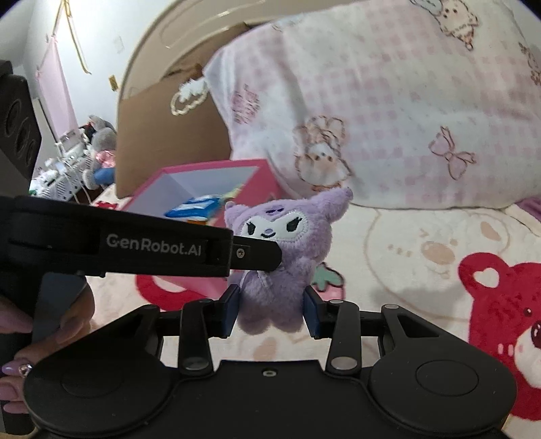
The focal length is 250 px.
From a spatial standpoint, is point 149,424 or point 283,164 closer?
point 149,424

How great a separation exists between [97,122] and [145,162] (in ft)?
2.875

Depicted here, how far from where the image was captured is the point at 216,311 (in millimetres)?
107

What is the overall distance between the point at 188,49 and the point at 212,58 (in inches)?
8.81

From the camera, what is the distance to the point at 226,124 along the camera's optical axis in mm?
513

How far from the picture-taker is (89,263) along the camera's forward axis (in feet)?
0.228

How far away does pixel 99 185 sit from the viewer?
1.125m

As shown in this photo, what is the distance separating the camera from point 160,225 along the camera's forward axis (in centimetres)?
8.5

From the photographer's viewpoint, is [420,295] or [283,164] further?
[283,164]

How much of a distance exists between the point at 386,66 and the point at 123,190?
32.57 inches

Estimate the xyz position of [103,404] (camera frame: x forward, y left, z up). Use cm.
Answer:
(4.1, 4.0, -4.0)

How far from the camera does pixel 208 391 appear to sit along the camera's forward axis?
0.178 feet

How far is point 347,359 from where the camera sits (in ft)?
0.217

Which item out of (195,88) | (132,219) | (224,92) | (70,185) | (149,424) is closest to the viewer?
(149,424)

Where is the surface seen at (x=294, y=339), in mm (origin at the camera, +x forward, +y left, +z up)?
(276, -30, -119)

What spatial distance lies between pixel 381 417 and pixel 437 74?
40.7 centimetres

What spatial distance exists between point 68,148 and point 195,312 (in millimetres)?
1813

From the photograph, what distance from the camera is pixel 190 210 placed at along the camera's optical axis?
1.420 feet

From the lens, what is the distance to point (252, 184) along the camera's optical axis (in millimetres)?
352

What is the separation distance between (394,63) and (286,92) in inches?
7.33

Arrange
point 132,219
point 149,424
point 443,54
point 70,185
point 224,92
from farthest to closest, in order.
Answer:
point 70,185 > point 224,92 > point 443,54 > point 132,219 > point 149,424

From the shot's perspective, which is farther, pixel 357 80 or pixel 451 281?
pixel 357 80

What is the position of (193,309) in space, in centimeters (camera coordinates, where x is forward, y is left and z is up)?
(10.0, 3.1, -3.0)
